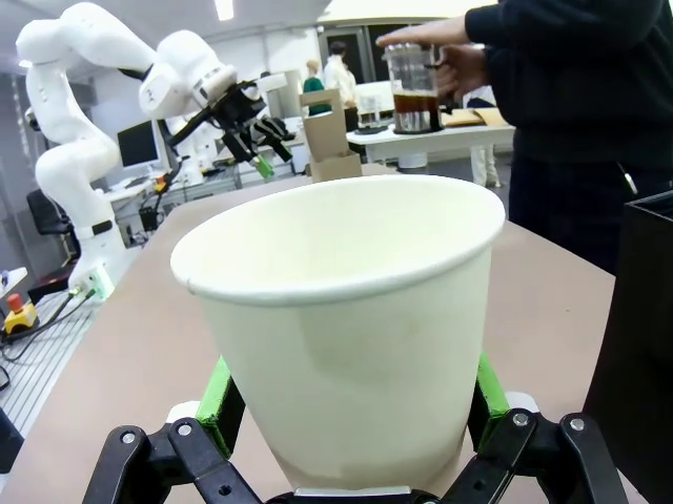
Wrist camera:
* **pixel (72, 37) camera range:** 59.2 centimeters
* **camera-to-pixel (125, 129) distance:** 282.1 centimeters
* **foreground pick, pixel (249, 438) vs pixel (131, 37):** pixel (249, 438)
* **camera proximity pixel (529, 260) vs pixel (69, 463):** pixel (69, 463)
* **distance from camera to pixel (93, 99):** 510.6 centimeters
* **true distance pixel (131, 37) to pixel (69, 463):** 82.9 centimeters
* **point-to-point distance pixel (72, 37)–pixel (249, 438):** 87.9 centimeters
